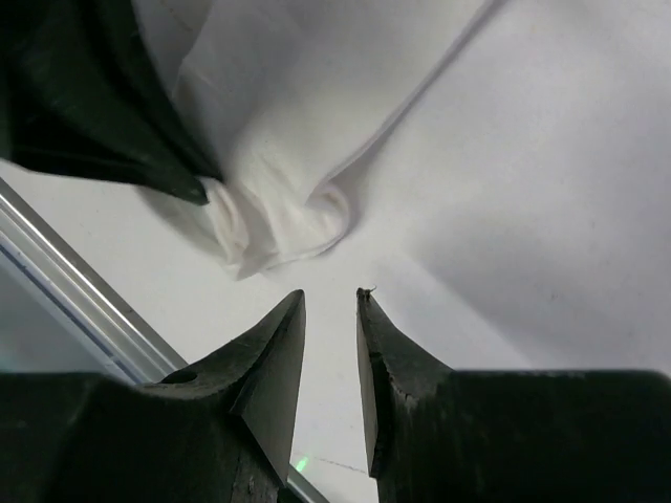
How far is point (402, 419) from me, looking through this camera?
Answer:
The camera is 0.047 m from point (402, 419).
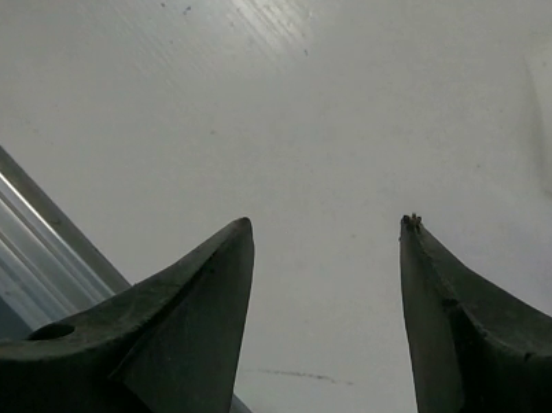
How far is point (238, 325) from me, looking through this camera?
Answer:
The camera is 0.135 m from point (238, 325).
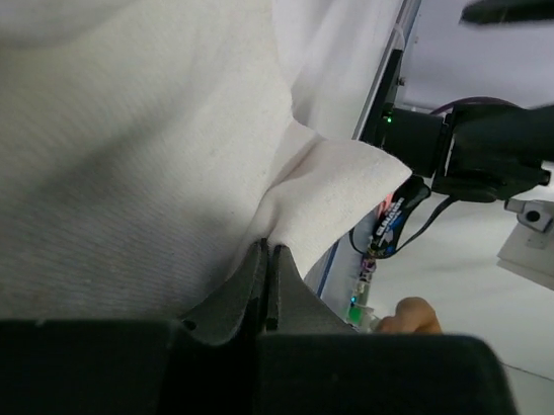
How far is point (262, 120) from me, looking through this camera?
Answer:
The camera is 0.138 m from point (262, 120).
